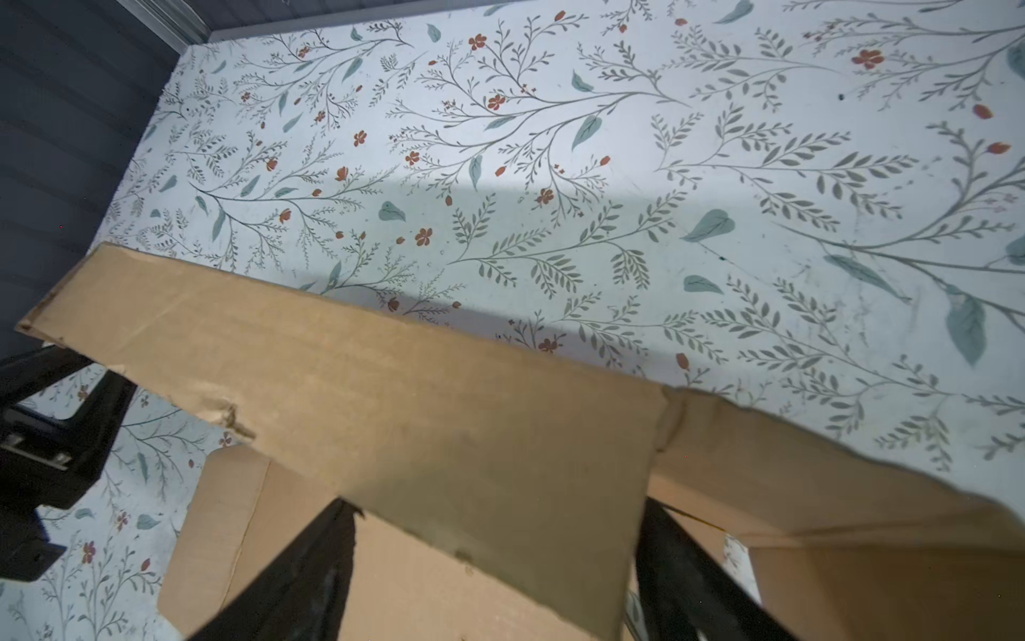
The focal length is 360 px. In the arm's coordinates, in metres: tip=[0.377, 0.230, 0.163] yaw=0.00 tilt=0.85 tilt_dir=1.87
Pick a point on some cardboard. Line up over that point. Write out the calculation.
Cardboard: at (493, 444)
Where the gripper would land: (489, 517)
Gap right in the picture ≈ 0.008 m
Gap up in the picture ≈ 0.017 m
Picture right, in the arm's axes = (cos(yaw), sin(yaw)) = (cos(0.00), sin(0.00)) = (1.000, 0.000)
Picture up, in the arm's axes = (-sin(yaw), cos(yaw)) = (0.000, 1.000)
Move = gap right × picture right + gap up × picture up = 0.008 × (1.000, 0.000) + 0.017 × (0.000, 1.000) = (0.008, 0.017) m
Goal = tip + move = (0.377, 0.230) + (0.008, 0.017) = (0.385, 0.247) m
Distance to move = √(0.008² + 0.017²) = 0.019 m
Lined up already (within 0.02 m)? 0.019 < 0.02, so yes
